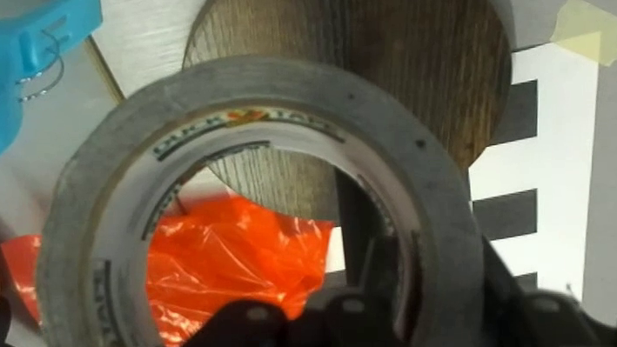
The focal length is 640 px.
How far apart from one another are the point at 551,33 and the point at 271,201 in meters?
0.178

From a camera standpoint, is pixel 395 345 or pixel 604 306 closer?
pixel 395 345

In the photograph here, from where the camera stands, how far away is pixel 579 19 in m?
0.325

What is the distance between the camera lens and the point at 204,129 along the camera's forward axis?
0.491 feet

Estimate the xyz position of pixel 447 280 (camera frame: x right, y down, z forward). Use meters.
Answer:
(0.031, 0.024, 0.144)

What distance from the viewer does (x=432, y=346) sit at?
140 millimetres

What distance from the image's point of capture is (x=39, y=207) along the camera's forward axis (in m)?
0.389

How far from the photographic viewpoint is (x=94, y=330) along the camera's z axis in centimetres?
14.9

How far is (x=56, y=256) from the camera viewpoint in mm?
148

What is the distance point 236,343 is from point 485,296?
0.058 metres

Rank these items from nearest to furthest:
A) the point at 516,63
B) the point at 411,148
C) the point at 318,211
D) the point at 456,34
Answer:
the point at 411,148
the point at 456,34
the point at 516,63
the point at 318,211

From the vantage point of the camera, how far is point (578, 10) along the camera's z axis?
32.2cm

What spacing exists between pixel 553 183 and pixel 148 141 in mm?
313

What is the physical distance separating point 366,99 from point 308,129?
1.5 cm

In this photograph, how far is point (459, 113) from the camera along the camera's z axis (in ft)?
1.126

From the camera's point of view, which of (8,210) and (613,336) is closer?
(613,336)

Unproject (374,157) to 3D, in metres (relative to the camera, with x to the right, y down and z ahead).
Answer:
(0.015, -0.004, 0.149)

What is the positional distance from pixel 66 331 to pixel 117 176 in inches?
1.51

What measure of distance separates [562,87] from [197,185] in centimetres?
21.5

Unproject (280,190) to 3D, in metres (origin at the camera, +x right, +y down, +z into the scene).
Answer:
(-0.017, 0.010, 0.376)

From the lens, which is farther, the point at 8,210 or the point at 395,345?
the point at 8,210

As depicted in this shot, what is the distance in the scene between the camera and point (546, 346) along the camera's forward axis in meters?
0.106

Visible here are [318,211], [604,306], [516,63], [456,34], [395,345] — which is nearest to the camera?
[395,345]
